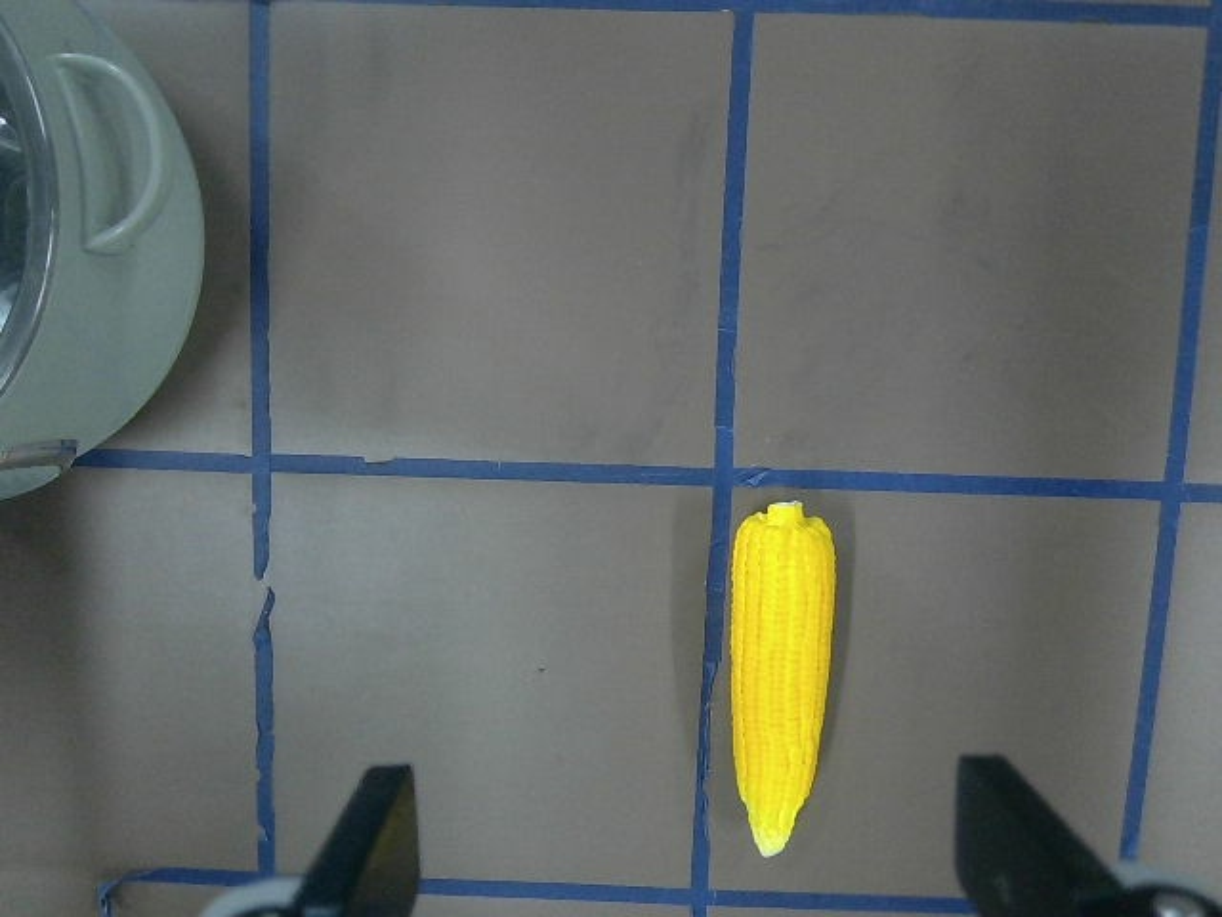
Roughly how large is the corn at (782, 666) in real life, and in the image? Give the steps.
True span: about 18.0 cm
Edges: (782, 503), (782, 847)
Apparent span = 847 - 503 = 344 px
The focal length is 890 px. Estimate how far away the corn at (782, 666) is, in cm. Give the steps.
Depth = focal length * true span / apparent span = 890 * 18.0 / 344 = 46.6 cm
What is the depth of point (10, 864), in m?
0.50
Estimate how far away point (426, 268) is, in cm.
45.4
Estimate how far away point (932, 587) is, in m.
0.47
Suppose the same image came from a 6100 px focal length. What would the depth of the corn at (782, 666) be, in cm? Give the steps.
Depth = focal length * true span / apparent span = 6100 * 18.0 / 344 = 319.2 cm
